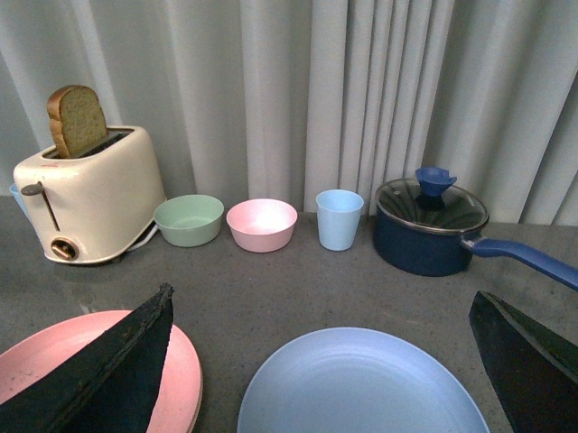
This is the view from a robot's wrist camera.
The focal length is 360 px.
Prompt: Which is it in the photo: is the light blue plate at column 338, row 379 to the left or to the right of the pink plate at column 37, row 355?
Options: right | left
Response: right

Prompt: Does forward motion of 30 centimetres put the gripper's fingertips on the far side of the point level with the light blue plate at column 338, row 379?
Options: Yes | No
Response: Yes

